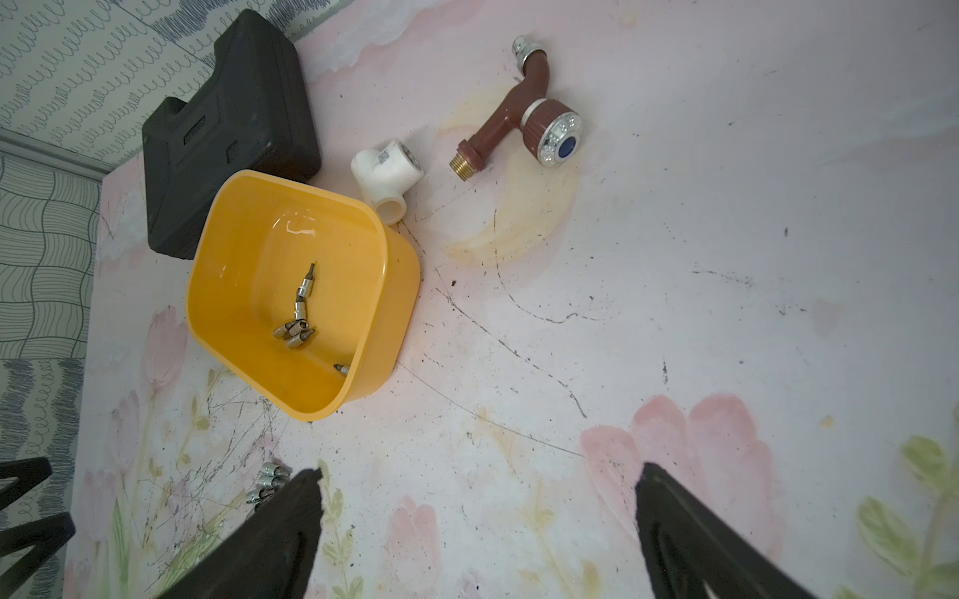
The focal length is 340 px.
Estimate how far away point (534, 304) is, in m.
0.257
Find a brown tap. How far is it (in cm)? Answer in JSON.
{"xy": [544, 119], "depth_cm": 23.2}
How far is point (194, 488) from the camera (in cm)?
40.2
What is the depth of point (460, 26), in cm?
32.1
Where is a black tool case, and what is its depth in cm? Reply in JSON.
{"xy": [244, 123], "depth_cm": 33.9}
